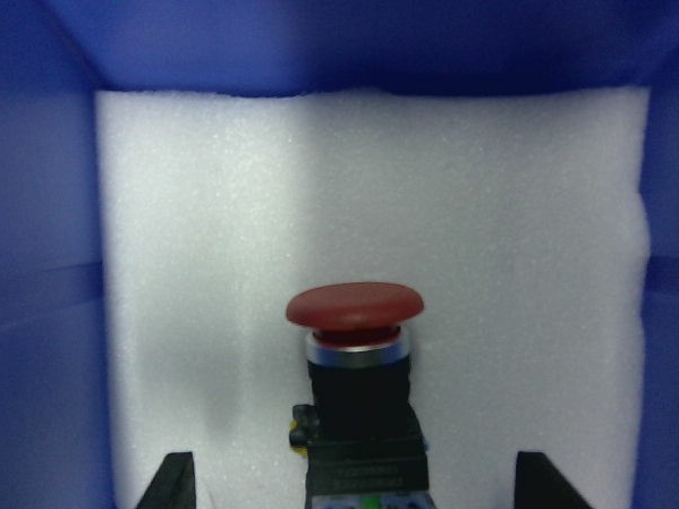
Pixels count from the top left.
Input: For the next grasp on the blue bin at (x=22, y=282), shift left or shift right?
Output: left
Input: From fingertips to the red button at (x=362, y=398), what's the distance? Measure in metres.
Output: 0.030
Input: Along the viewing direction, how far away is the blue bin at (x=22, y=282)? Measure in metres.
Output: 0.135
